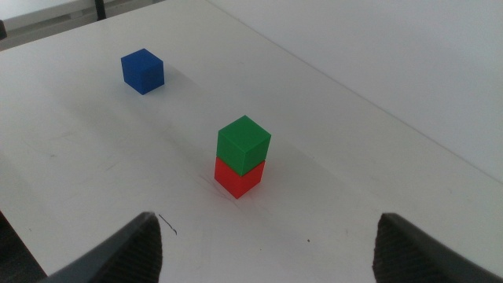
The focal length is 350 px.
Prompt: Which way should the wrist camera pan, left or right, to bring the blue cube near <142, 65> to the middle of the image?
Response: left

Prompt: A graduated filter darkens the photo progressively toward its top edge. Which of the blue cube near <142, 65> or the red cube near <238, 184> gets darkened more?
Response: the blue cube

Prompt: If the photo were cut along a vertical line running between the blue cube near <142, 65> and the green cube near <244, 137>, which piece would hold the green cube near <244, 137>, the left or right one?
Response: right

Prompt: If you rotated this photo by 180 degrees, would the red cube near <238, 184> be the lower of the two, compared with the green cube near <244, 137>?
Response: no

Prompt: After rotating the image 180 degrees, would the green cube near <244, 137> be shown lower than the blue cube near <142, 65>?
Response: no

